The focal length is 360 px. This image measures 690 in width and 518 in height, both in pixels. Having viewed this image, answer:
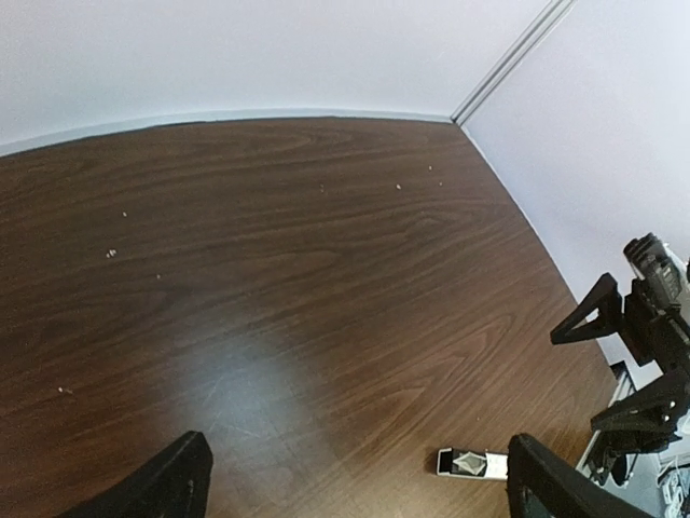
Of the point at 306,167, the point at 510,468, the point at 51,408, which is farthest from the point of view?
the point at 306,167

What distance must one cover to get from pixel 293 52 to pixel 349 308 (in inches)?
14.48

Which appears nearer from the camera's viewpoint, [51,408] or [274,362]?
[51,408]

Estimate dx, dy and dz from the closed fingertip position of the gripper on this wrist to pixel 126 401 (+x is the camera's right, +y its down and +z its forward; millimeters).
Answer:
(-194, 59, 160)

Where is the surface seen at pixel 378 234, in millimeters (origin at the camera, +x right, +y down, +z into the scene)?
(33, -47, 483)

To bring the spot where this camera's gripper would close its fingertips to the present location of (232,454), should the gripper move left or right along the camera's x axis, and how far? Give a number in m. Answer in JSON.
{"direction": "left", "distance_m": 0.107}

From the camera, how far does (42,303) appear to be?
24.9 cm

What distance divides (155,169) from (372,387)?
1.142 ft

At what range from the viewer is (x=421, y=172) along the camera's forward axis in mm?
606

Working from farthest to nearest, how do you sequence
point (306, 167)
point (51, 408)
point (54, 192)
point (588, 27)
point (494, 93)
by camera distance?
point (494, 93)
point (588, 27)
point (306, 167)
point (54, 192)
point (51, 408)

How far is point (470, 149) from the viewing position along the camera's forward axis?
2.461 ft

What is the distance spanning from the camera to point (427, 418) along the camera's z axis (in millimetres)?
380

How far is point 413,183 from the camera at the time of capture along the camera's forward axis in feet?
1.898

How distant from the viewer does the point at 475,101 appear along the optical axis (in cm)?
77.7

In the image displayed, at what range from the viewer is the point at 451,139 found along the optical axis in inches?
28.73

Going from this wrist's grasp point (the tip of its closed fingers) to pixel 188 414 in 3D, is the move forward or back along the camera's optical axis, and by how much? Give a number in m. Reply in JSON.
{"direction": "forward", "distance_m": 0.181}

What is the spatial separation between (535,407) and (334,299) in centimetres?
34.2

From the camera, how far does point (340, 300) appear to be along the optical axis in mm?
404

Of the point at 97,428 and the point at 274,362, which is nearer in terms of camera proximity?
the point at 97,428

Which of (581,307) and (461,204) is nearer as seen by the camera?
(581,307)

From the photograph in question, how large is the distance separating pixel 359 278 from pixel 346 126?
28.7 cm

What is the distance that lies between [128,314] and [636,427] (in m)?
0.439

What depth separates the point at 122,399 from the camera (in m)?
0.252

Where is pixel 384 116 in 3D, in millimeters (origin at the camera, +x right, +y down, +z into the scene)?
(58, -294, 652)

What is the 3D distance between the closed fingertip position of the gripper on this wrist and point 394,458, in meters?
0.286

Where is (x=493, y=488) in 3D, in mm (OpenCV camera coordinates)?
(171, 268, 369)

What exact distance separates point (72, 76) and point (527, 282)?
0.755 m
